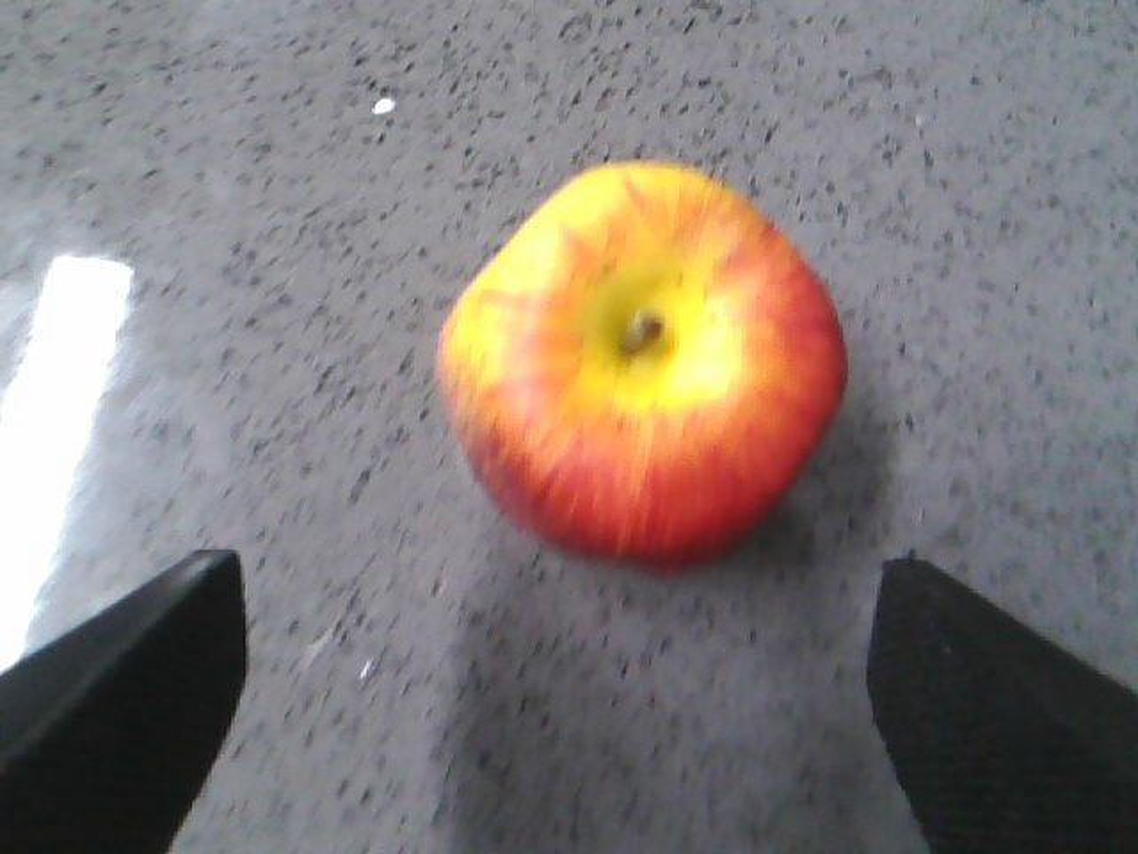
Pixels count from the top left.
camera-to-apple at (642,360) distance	5.9 inches.
